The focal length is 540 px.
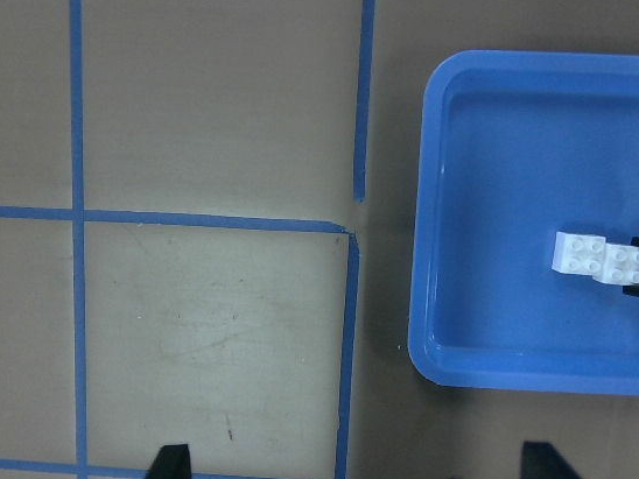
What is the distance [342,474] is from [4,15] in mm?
498

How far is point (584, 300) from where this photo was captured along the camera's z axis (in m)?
0.46

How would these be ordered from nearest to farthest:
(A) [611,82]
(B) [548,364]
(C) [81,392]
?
(A) [611,82] < (B) [548,364] < (C) [81,392]

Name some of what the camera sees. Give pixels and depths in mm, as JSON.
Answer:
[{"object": "tray", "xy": [443, 206], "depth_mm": 457}, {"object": "blocks", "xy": [598, 258], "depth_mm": 437}]

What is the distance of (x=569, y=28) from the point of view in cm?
43.7

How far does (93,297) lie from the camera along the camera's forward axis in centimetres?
48.3

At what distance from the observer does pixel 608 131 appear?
44.4 centimetres

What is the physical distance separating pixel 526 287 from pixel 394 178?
0.15m

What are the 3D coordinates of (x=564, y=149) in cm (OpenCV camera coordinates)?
(20.3, -7.4, 44.7)

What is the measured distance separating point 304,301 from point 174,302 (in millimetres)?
117

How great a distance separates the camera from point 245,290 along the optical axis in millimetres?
476

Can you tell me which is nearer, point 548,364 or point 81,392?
point 548,364

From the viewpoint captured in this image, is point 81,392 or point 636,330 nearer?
point 636,330

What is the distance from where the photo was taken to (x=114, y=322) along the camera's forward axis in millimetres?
485

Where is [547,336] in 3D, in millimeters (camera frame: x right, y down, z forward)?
(198, 84, 467)

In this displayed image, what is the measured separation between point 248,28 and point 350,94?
0.10 metres

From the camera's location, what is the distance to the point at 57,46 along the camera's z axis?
458mm

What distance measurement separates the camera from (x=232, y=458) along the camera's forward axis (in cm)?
49.6
